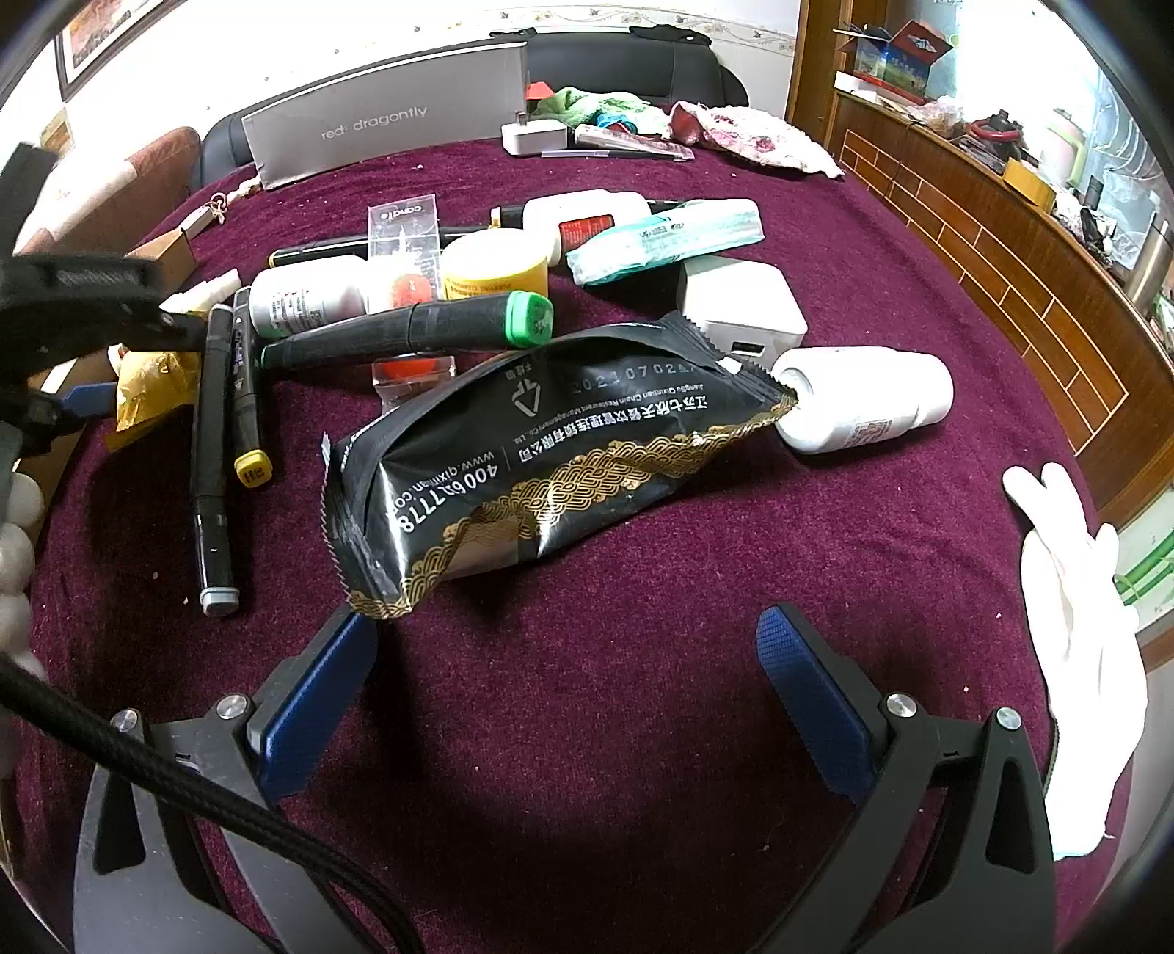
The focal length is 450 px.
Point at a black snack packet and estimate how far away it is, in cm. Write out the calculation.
Location: (560, 439)
Edge pixels: (503, 355), (589, 533)
Apparent size = sqrt((589 - 503)^2 + (533 - 355)^2) = 198 px
Real size: about 4.9 cm
Depth = focal length * real size / apparent size = 450 * 4.9 / 198 = 11.1 cm
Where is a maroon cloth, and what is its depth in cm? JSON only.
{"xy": [569, 759], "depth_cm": 9.3}
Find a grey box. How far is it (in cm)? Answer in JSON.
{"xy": [470, 100], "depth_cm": 28.6}
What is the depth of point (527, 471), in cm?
10.0
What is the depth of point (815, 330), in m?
0.174
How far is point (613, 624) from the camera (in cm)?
11.1
